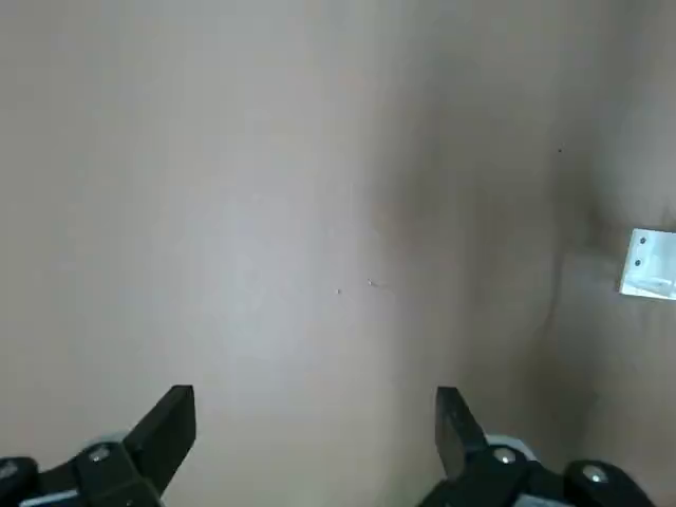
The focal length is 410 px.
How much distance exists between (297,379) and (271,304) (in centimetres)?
12.8

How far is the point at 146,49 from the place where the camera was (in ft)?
1.830

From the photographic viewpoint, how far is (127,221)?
0.598 meters

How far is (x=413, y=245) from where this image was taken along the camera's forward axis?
60.9cm

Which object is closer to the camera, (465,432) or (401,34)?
(465,432)

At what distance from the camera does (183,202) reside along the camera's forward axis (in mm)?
595

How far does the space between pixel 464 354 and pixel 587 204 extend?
28.9 cm

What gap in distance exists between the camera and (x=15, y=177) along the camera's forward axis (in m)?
0.585

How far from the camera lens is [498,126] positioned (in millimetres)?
580

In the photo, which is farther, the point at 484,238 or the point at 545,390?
the point at 545,390

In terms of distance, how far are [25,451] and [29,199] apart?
1.346 feet

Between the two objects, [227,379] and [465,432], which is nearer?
[465,432]

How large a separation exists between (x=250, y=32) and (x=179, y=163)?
20.6cm

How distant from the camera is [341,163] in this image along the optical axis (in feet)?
1.927

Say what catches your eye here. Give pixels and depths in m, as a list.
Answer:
- rack [646, 264]: 0.585 m

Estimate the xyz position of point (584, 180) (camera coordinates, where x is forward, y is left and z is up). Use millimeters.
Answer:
(594, -358, 116)

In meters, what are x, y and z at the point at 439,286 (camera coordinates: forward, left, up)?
(0.620, -0.151, -0.042)

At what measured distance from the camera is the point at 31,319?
0.622m
